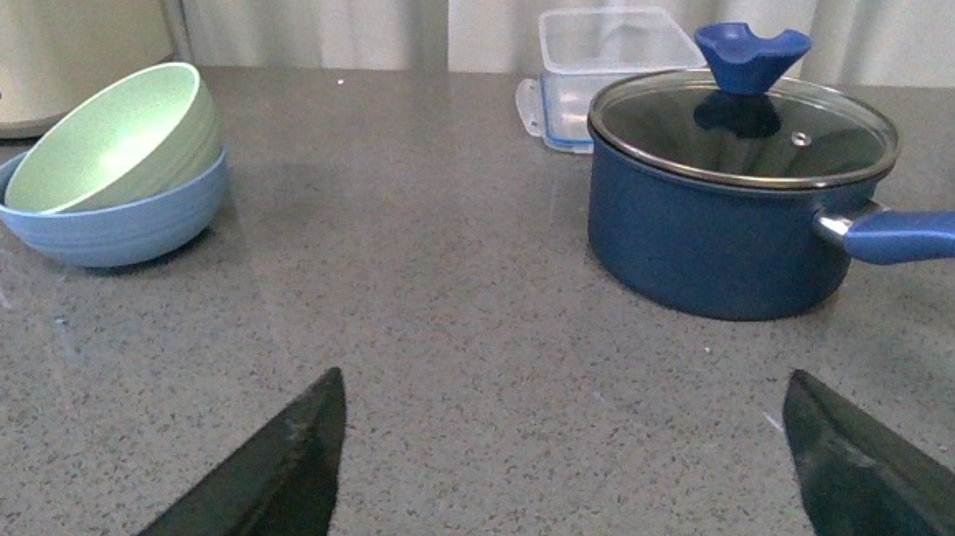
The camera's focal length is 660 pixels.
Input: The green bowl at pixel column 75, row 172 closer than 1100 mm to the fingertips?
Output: Yes.
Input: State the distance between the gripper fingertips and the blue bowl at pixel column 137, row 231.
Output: 346 mm.
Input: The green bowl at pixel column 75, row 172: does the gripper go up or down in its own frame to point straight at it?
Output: Down.
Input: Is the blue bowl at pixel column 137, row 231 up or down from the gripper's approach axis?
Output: Down.
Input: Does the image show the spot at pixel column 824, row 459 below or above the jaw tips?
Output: Below.
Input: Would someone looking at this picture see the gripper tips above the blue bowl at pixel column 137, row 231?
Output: No.
